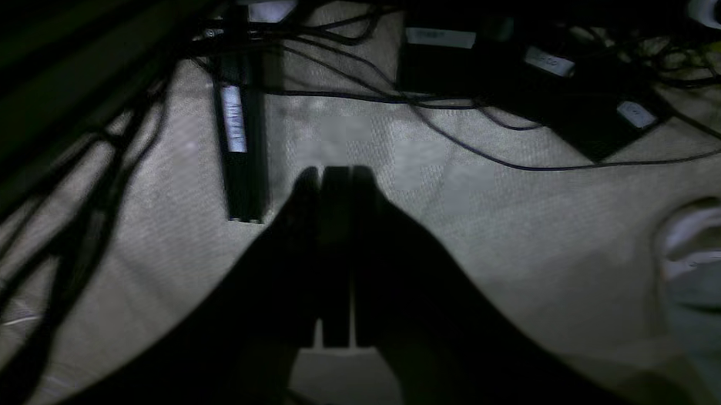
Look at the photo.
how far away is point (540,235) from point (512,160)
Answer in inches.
Roughly 4.2in in a straight line.
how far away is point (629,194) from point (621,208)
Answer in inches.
Roughly 0.7in in a straight line.
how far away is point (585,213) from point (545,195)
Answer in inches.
Roughly 2.1in in a straight line.
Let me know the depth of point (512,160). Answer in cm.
Close to 42.0cm.
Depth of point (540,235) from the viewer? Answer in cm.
Its depth is about 46.8cm.
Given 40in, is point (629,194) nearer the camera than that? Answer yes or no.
Yes
